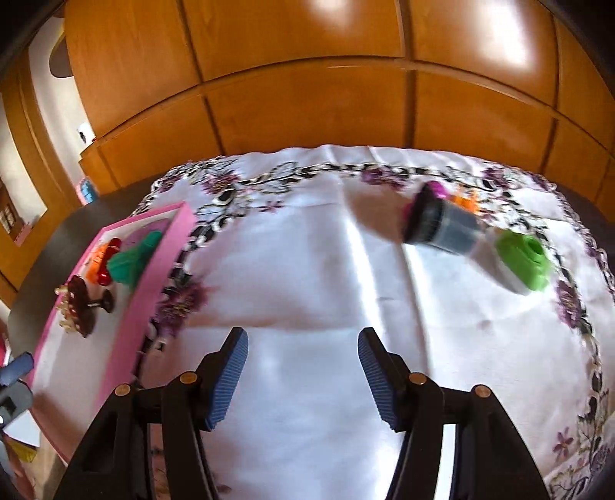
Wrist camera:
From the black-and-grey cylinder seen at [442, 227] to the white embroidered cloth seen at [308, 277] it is 0.12 m.
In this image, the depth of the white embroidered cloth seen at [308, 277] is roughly 0.19 m.
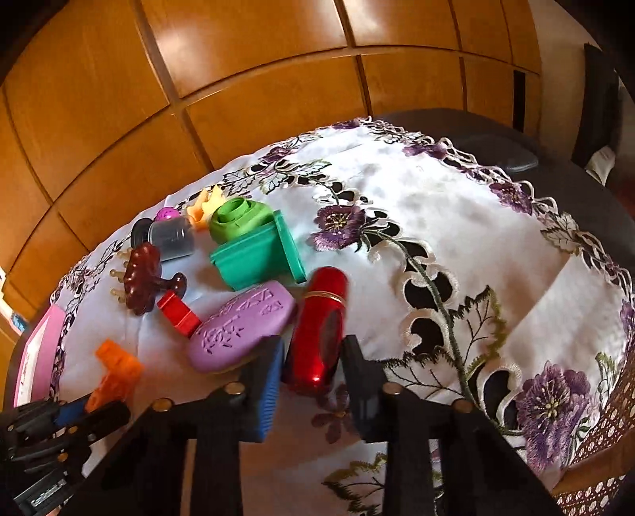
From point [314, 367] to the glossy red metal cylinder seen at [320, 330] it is 0.02 m.
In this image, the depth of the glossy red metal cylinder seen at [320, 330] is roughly 0.11 m.
